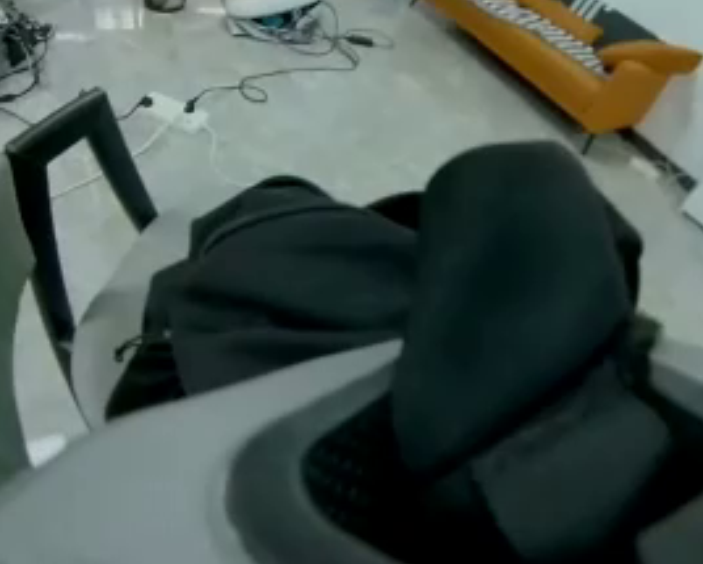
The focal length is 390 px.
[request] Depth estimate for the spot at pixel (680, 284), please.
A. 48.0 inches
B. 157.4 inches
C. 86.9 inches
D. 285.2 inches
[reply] A.
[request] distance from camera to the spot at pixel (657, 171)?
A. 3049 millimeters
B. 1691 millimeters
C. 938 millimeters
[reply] B.
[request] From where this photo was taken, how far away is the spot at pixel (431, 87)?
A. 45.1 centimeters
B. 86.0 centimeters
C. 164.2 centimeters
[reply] C.
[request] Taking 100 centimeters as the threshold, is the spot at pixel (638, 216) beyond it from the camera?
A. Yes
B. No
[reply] A.
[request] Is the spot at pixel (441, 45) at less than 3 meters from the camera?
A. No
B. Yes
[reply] B.
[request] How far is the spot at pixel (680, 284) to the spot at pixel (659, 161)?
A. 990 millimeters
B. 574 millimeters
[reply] A.
